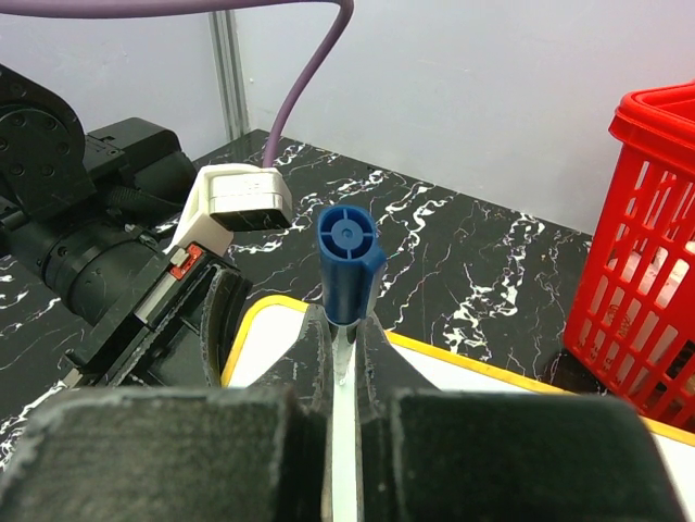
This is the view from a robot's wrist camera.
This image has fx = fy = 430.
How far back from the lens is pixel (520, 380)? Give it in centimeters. Around 22.1 centimeters.
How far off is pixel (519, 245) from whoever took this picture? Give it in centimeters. Around 55.7 centimeters.
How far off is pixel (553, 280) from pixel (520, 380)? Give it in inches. Around 12.8 inches.
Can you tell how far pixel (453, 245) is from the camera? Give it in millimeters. Around 551 millimeters.
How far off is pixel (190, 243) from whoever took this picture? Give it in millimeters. Around 236 millimeters.
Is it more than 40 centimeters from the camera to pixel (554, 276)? Yes.
